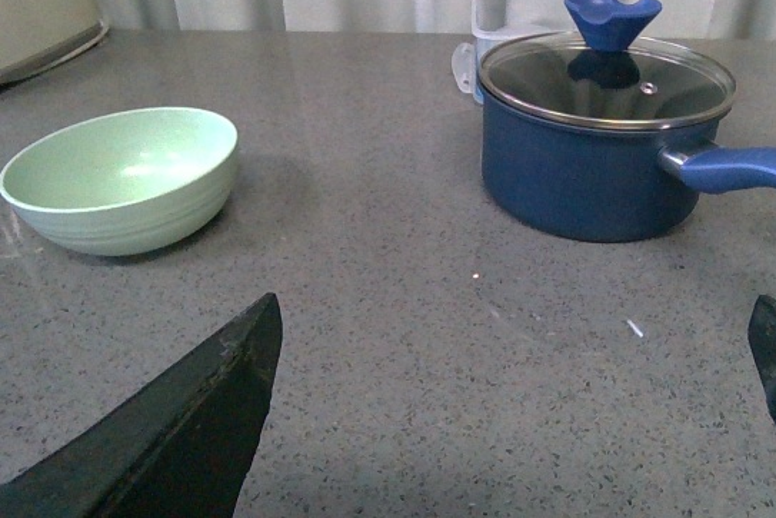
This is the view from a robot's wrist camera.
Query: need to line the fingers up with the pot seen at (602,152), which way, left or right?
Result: right
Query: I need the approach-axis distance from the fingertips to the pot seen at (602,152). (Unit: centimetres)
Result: 22.1
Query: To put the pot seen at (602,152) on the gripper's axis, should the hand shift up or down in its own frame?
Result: down
